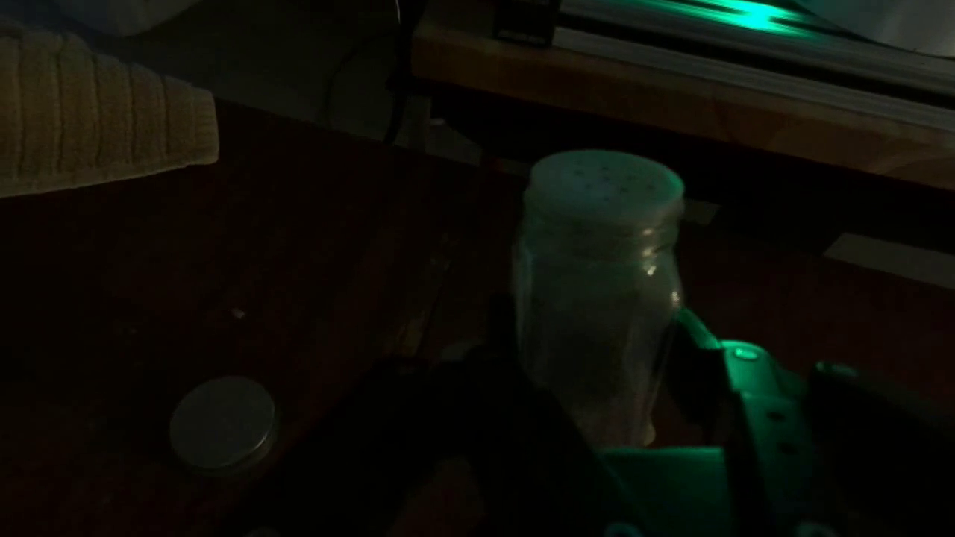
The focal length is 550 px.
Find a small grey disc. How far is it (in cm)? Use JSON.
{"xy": [222, 425], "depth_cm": 24.0}
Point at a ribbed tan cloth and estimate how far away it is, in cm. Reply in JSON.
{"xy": [98, 120], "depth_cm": 35.2}
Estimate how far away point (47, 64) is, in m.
0.359
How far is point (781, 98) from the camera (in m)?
0.350
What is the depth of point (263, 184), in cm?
35.0
